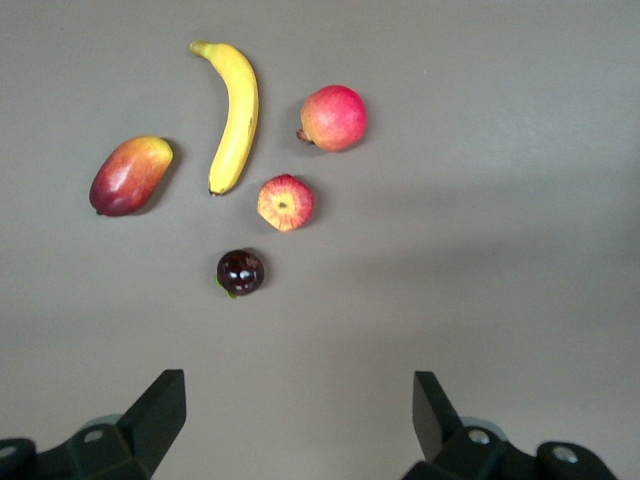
**What's the left-right and up-down distance between where the gripper is pointing and the apple? I need it in cm.**
Left: 3.5 cm and up: 8.5 cm.

**Along the gripper's pointing direction, how far is the fingertip plane from the banana? I need it in cm.**
~32.2 cm.

**Test item: indicate whether the banana is located left or right of the gripper.**
Left.

**Which way, up or down in the wrist camera picture, should the jaws move so they point straight at the banana?**
Up.

